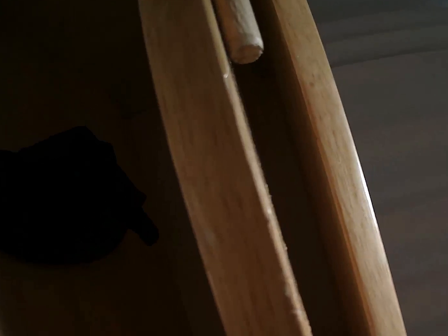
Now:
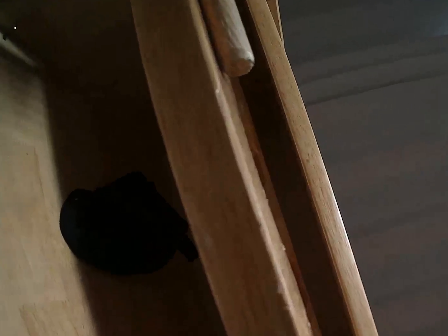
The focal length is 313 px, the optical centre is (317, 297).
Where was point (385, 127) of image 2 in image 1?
[391, 100]
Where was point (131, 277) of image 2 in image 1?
[66, 268]
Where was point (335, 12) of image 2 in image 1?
out of view
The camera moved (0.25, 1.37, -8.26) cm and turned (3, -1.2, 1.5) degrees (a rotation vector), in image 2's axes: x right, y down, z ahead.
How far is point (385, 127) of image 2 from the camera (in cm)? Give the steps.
Match in image 1: (391, 100)
Lens distortion: too large to triangulate
Depth by eye ≈ 102.1 cm
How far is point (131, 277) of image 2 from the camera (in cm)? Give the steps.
Match in image 1: (66, 268)
Lens distortion: too large to triangulate
Depth by eye ≈ 29.9 cm
